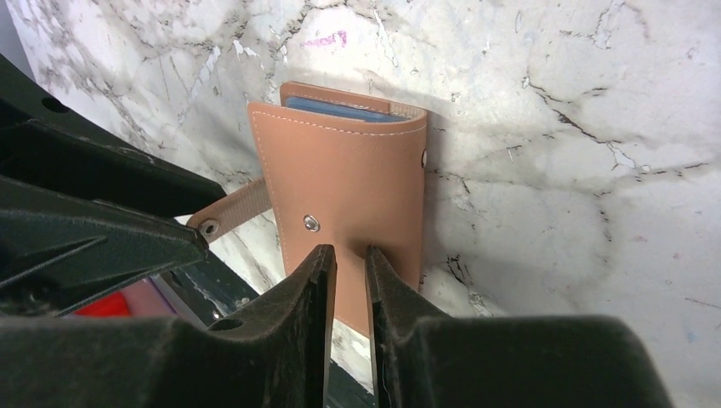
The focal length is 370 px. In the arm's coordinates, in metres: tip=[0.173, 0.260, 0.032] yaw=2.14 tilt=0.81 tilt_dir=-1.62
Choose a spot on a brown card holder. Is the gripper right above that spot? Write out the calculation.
Brown card holder: pixel (341, 163)
Spot straight below the gripper: (355, 249)
Gap right in the picture ≈ -0.002 m
Gap up in the picture ≈ 0.038 m
Picture right, in the arm's axes = (cos(yaw), sin(yaw)) = (cos(2.14), sin(2.14)) = (-0.539, 0.842)
Picture up, in the arm's axes = (-sin(yaw), cos(yaw)) = (-0.842, -0.539)
Move = gap right × picture right + gap up × picture up = -0.002 × (-0.539, 0.842) + 0.038 × (-0.842, -0.539) = (-0.031, -0.022) m
New position = tip + move = (0.173, 0.260) + (-0.031, -0.022) = (0.142, 0.238) m
Length of the move = √((-0.031)² + (-0.022)²) = 0.038 m
Lined up (within 0.02 m)? 0.038 ≥ 0.02, so no
